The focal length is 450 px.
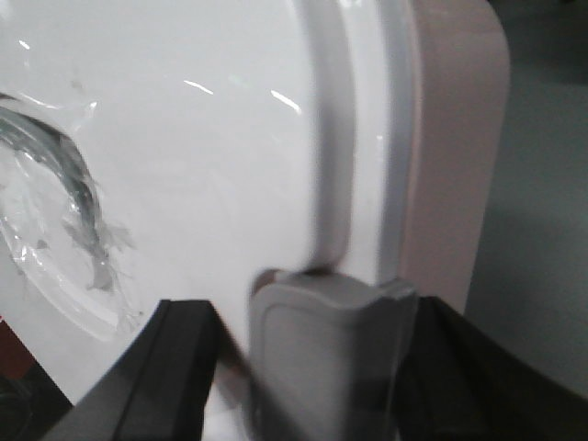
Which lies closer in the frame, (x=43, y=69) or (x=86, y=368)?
(x=43, y=69)

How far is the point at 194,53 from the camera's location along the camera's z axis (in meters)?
0.085

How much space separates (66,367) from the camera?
26.2 centimetres

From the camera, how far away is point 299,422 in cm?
9.4

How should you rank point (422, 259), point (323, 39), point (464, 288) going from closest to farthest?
point (323, 39)
point (422, 259)
point (464, 288)

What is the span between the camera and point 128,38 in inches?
3.83

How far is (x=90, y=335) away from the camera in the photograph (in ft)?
0.595

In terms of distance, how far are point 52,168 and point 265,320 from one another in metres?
0.092

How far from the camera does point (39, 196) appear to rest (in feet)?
0.508

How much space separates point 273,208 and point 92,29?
2.62 inches

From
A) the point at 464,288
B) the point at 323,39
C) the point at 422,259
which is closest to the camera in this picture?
the point at 323,39

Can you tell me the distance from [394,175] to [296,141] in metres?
0.018

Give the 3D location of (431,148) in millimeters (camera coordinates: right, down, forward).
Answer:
(24, -10, 81)

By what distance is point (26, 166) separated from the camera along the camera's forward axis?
15.2cm

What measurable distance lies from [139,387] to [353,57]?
0.221 ft

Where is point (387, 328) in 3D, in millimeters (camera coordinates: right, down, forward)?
(17, 22, 83)

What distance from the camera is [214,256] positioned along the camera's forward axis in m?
0.101

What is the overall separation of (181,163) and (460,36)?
61 millimetres

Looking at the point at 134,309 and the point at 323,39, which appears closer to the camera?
the point at 323,39

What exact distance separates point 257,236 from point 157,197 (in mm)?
34

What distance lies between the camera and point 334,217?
0.263 feet

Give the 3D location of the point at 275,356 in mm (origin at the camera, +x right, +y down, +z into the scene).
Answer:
(-4, 30, 90)

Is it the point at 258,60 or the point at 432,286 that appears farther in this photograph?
the point at 432,286
